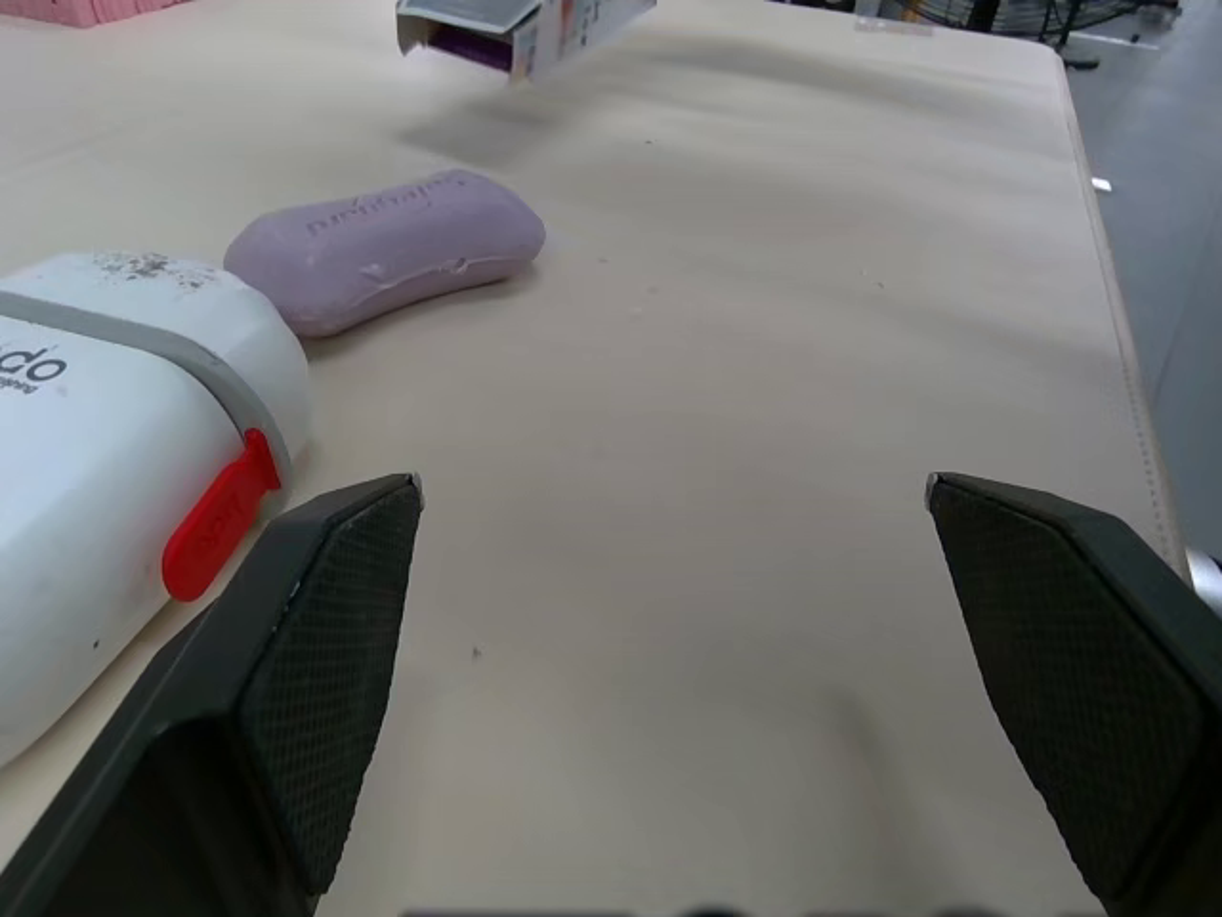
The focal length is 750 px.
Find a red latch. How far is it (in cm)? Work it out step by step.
Position in the image: (218, 520)
Edge pixels: (168, 591), (269, 450)
Span in pixels = √((269 - 168)² + (591 - 450)²) = 173 px
Physical span ≈ 3.1 cm
Distance from the camera = focal length × physical span / span in pixels = 750 × 3.1 / 173 = 13.4 cm
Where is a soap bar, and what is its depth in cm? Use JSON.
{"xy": [337, 262], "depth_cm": 18.7}
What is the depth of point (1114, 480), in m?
0.164
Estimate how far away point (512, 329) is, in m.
0.195
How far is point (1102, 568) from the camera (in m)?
0.069
